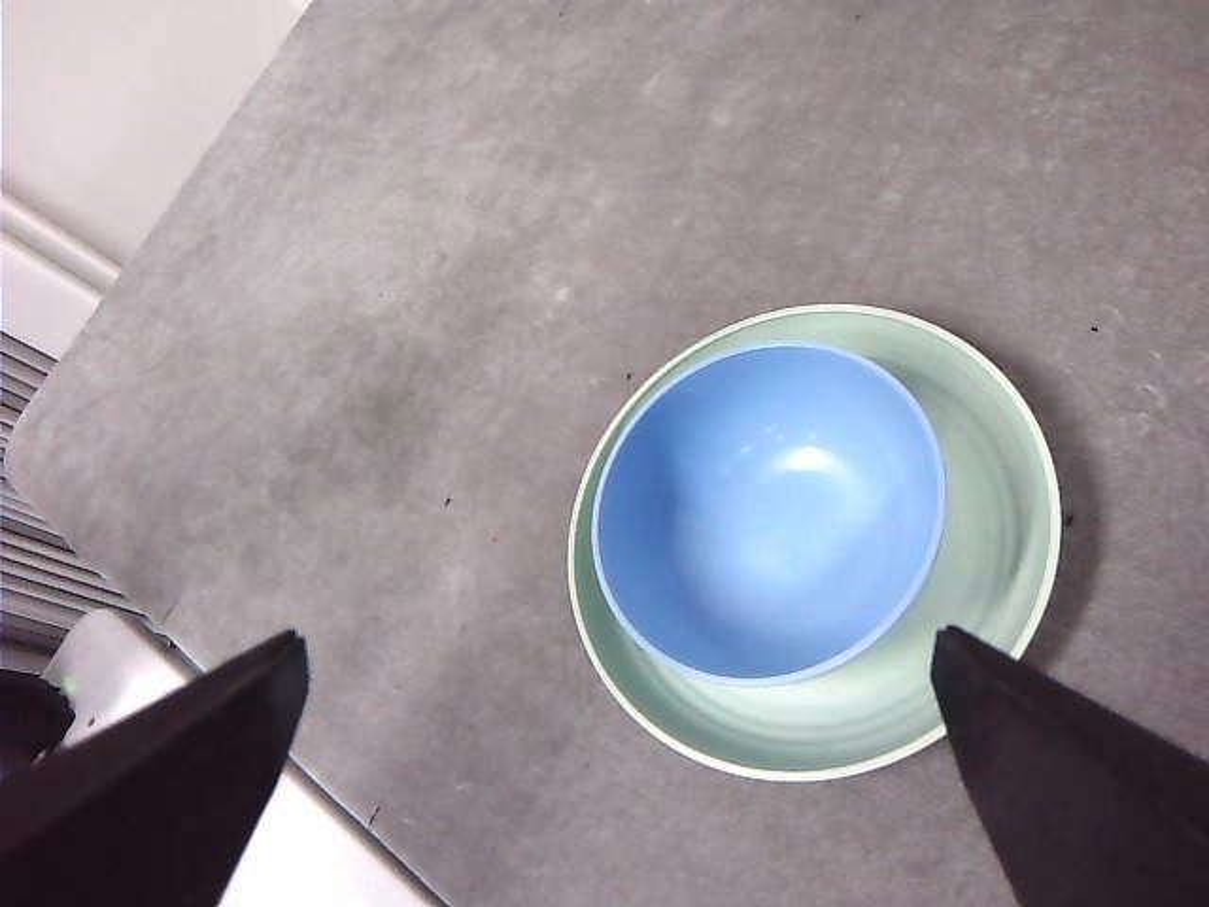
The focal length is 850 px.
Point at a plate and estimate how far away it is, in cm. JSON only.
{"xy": [992, 454], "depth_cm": 34.1}
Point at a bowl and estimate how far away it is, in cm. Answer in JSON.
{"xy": [771, 511], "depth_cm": 37.5}
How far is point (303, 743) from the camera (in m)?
0.438
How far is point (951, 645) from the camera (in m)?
0.117
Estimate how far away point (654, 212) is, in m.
0.485
